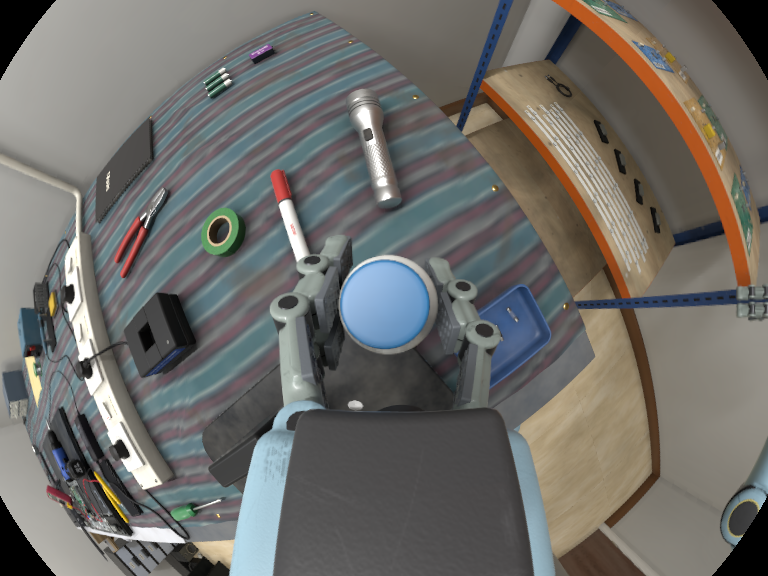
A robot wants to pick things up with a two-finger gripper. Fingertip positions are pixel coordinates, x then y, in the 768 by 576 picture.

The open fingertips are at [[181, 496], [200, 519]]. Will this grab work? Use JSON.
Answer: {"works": true}

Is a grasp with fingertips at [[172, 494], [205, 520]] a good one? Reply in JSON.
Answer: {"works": true}

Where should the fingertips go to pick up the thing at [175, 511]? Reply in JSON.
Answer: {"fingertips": [[179, 497], [197, 519]]}

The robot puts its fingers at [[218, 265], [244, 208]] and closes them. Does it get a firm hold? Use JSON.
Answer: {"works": true}

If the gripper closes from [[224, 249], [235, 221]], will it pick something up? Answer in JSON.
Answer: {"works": false, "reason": "too_narrow"}

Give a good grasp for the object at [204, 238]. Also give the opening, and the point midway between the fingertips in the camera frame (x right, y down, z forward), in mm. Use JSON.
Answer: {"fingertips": [[213, 262], [238, 205]], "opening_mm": 82, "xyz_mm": [-208, -71, 297]}

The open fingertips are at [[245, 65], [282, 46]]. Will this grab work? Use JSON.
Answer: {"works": true}

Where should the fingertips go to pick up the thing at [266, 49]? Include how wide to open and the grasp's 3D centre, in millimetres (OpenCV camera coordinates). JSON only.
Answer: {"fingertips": [[247, 66], [277, 46]], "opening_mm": 73, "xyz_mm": [-231, -443, 325]}

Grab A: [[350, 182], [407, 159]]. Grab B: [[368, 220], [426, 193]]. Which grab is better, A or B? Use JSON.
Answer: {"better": "A", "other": "off_balance"}

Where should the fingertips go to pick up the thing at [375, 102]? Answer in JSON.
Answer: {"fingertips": [[354, 155], [394, 148]]}

